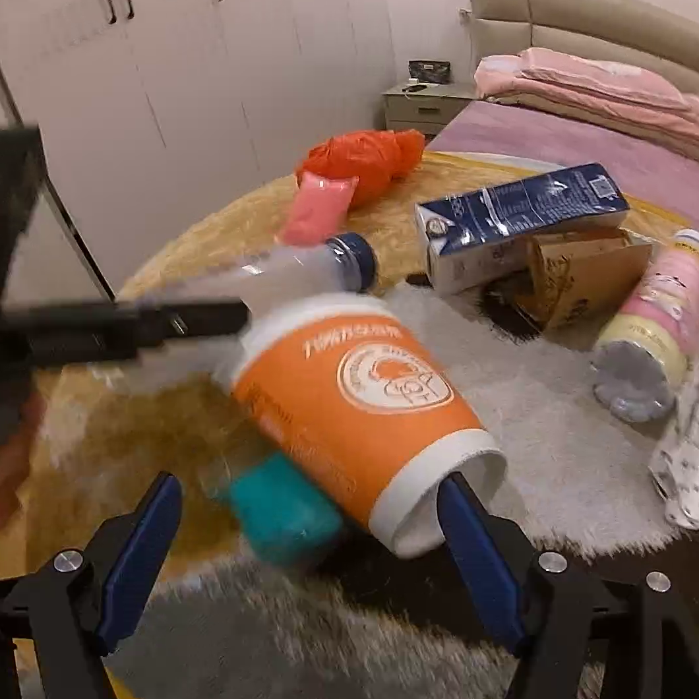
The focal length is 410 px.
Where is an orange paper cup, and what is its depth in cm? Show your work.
Pixel: (330, 373)
Edges: (306, 473), (429, 355)
Apparent span = sqrt((429 - 306)^2 + (473 - 355)^2) = 170 px
True span: about 6.5 cm
Distance = focal length * true span / apparent span = 410 * 6.5 / 170 = 15.7 cm
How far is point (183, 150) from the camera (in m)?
0.99
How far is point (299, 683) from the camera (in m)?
0.13
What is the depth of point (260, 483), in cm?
16.1
